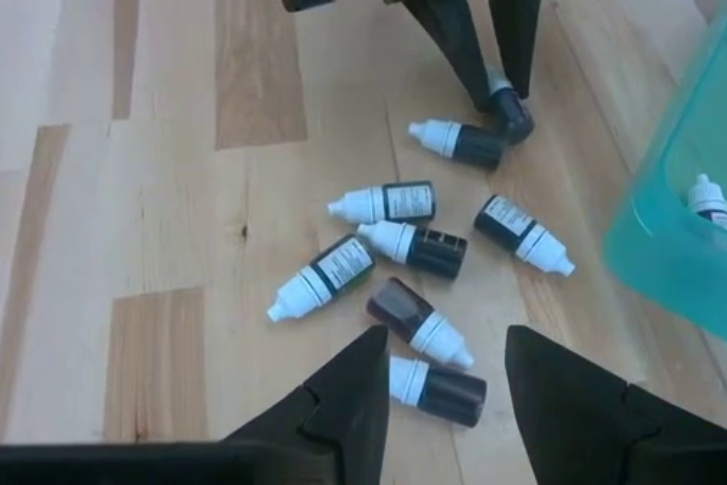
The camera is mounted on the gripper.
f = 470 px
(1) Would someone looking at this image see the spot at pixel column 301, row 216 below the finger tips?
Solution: nope
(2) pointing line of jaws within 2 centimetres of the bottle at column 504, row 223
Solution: nope
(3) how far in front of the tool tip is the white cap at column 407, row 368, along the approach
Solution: about 5.9 centimetres
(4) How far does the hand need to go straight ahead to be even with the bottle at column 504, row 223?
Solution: about 10.5 centimetres
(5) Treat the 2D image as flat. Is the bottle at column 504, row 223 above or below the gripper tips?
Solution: above
